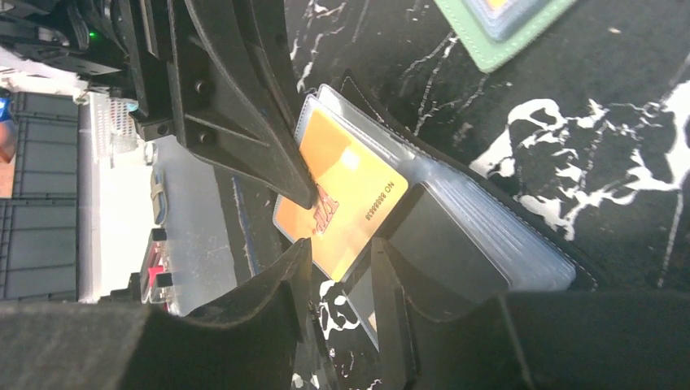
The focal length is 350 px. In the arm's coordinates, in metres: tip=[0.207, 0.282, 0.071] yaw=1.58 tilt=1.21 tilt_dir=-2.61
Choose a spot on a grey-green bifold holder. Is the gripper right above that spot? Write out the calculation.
Grey-green bifold holder: pixel (492, 53)
Going straight down, the gripper lands at: (432, 239)
Error right in the image: about 0.044 m
Error up in the image: about 0.082 m
Image right, in the arm's axes = (cos(yaw), sin(yaw)) = (cos(1.58), sin(1.58)) = (-0.009, 1.000)
Image up, in the arm's axes = (-sin(yaw), cos(yaw)) = (-1.000, -0.009)
Move = error right * image right + error up * image up = 0.044 * (-0.009, 1.000) + 0.082 * (-1.000, -0.009) = (-0.082, 0.043) m
Target = tip + move = (0.207, 0.282) + (-0.082, 0.043) = (0.125, 0.325) m
Length of the move = sqrt((-0.082)^2 + 0.043^2) = 0.093 m
Lined up (within 0.02 m)? 0.093 >= 0.02, so no
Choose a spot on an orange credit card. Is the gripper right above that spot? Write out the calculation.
Orange credit card: pixel (360, 186)
Going straight down, the gripper lands at: (432, 239)
Error right in the image: about 0.000 m
Error up in the image: about 0.025 m
Image right, in the arm's axes = (cos(yaw), sin(yaw)) = (cos(1.58), sin(1.58)) = (-0.009, 1.000)
Image up, in the arm's axes = (-sin(yaw), cos(yaw)) = (-1.000, -0.009)
Move = error right * image right + error up * image up = 0.000 * (-0.009, 1.000) + 0.025 * (-1.000, -0.009) = (-0.025, 0.000) m
Target = tip + move = (0.207, 0.282) + (-0.025, 0.000) = (0.182, 0.282) m
Length of the move = sqrt((-0.025)^2 + 0.000^2) = 0.025 m
Lined up (within 0.02 m)? 0.025 >= 0.02, so no
